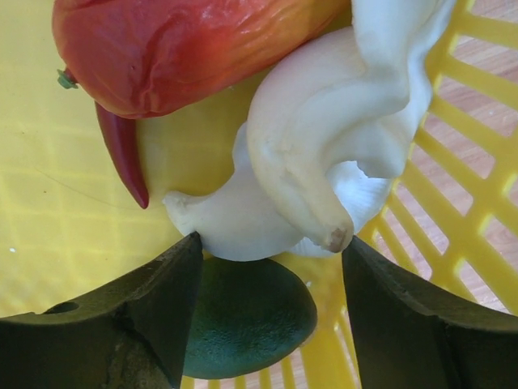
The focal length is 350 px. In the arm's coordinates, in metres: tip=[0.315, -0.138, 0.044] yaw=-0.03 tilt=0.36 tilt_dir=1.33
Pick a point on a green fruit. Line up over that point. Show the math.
Green fruit: pixel (253, 322)
Going straight down, the gripper lands at: (272, 238)
Gap right in the picture ≈ -0.009 m
Gap up in the picture ≈ -0.032 m
Picture right, in the arm's axes = (cos(yaw), sin(yaw)) = (cos(-0.03), sin(-0.03)) = (1.000, -0.030)
Picture up, in the arm's axes = (-sin(yaw), cos(yaw)) = (0.030, 1.000)
Move = gap right × picture right + gap up × picture up = -0.009 × (1.000, -0.030) + (-0.032) × (0.030, 1.000) = (-0.010, -0.032) m
New position = tip + move = (0.315, -0.138) + (-0.010, -0.032) = (0.305, -0.170) m
Distance to move = √((-0.010)² + (-0.032)²) = 0.034 m
Lined up already (within 0.02 m)? 0.034 ≥ 0.02, so no
